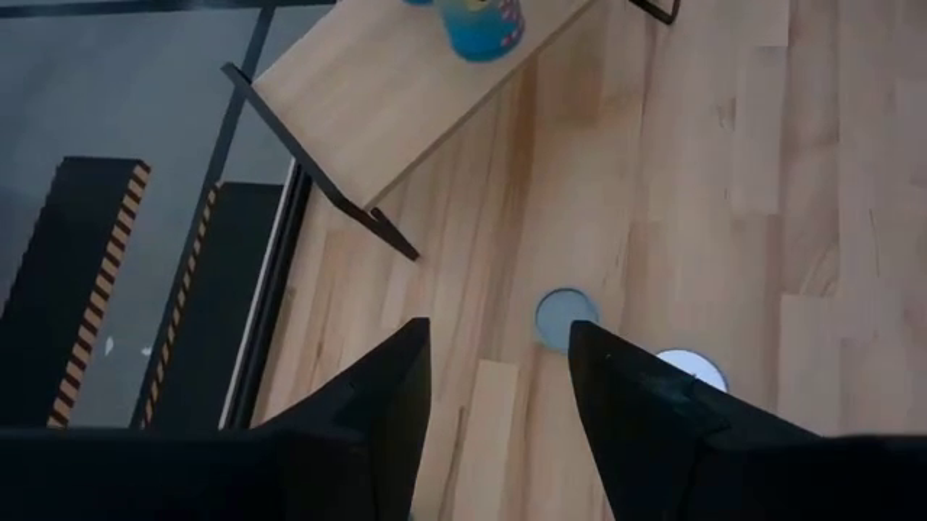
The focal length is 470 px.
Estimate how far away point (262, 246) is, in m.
1.550
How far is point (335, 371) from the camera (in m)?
0.522
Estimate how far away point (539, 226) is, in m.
0.508
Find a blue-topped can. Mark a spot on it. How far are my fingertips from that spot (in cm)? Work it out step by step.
Where the fingertips would meet: at (510, 347), depth ≈ 11.0 cm
Blue-topped can: at (484, 22), depth ≈ 36.1 cm
Forward = object depth - fingertip depth = 36.1 - 11.0 = 25.1 cm
Right of the fingertips ≈ 0.4 cm
Down from the fingertips ≈ -20.8 cm
Straight-line distance = sqrt(forward^2 + right^2 + down^2) = sqrt(25.1^2 + 0.4^2 + (-20.8)^2) = 32.6 cm
